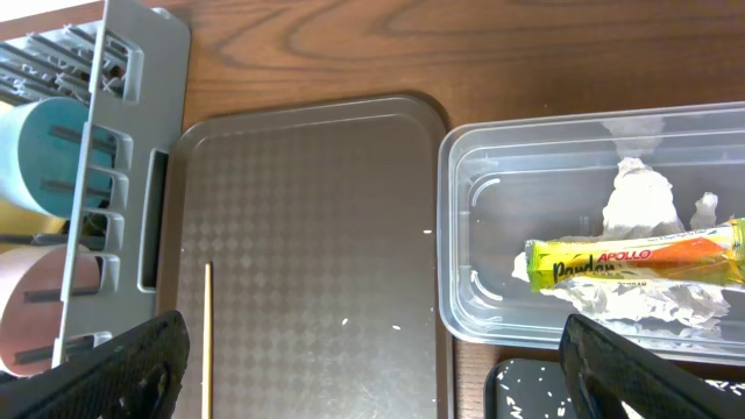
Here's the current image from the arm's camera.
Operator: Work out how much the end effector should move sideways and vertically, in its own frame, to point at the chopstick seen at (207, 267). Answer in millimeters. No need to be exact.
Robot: 171mm left, 149mm down
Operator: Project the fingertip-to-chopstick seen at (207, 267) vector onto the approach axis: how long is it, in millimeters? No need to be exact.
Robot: 260mm
